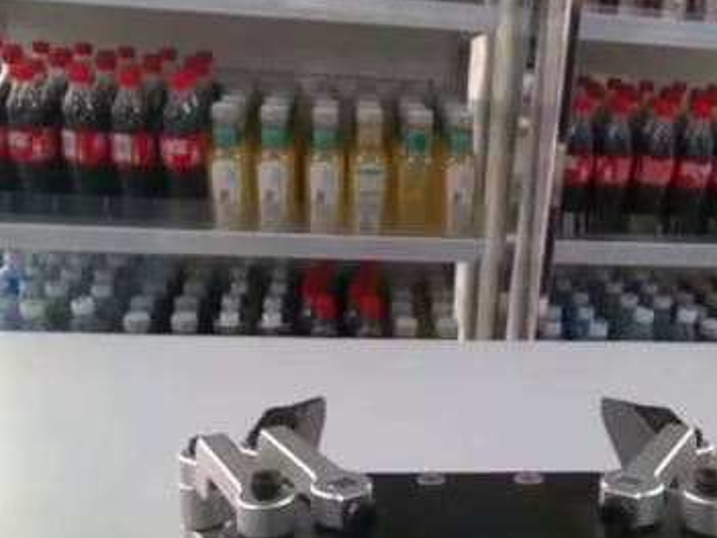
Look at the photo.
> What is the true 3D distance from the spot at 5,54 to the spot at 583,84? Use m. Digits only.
0.979
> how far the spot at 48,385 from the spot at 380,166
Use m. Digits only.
0.658
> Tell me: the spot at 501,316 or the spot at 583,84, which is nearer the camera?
spot at 501,316
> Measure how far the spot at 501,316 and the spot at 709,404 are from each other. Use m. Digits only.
0.574
